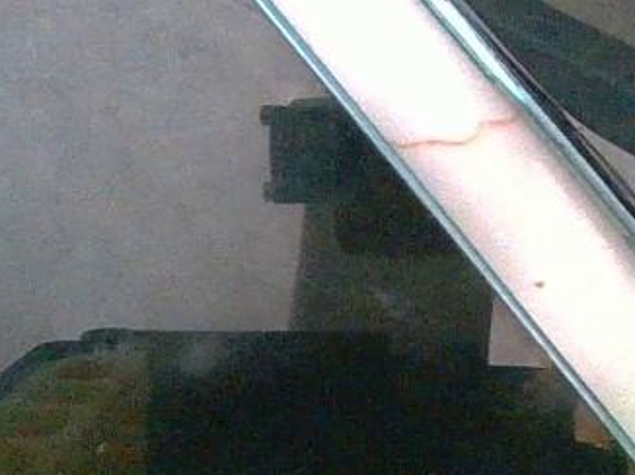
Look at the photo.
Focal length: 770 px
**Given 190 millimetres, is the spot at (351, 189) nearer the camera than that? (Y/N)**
Y

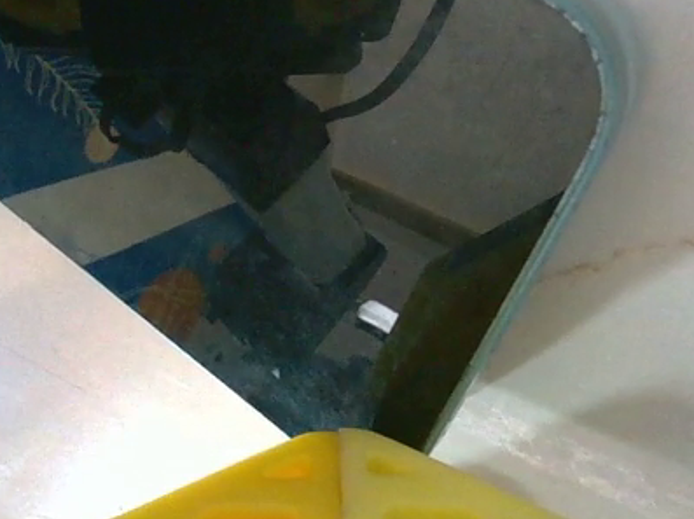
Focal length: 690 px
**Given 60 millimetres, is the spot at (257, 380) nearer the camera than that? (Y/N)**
N

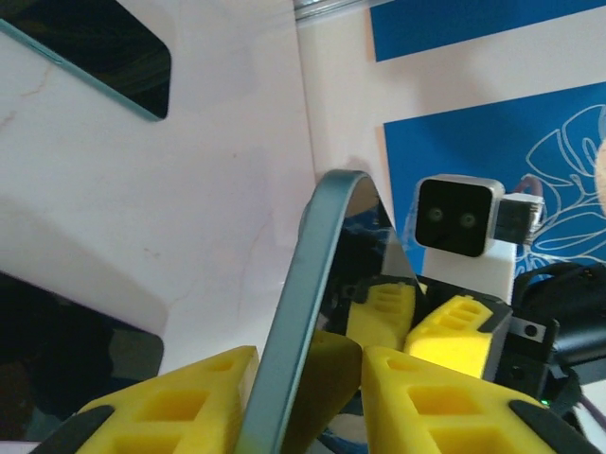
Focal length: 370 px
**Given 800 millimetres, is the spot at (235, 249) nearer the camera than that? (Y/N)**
Y

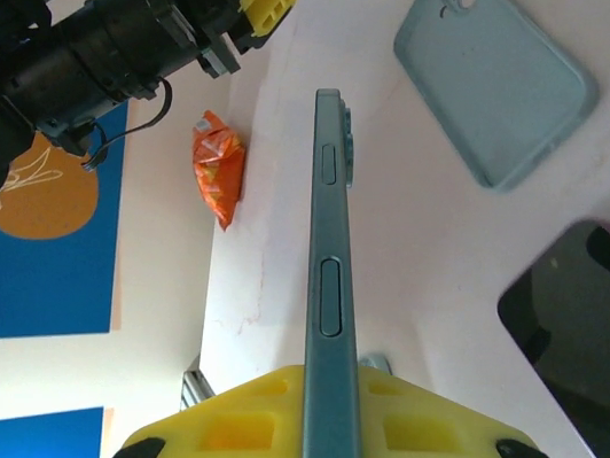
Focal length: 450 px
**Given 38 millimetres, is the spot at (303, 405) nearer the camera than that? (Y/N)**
N

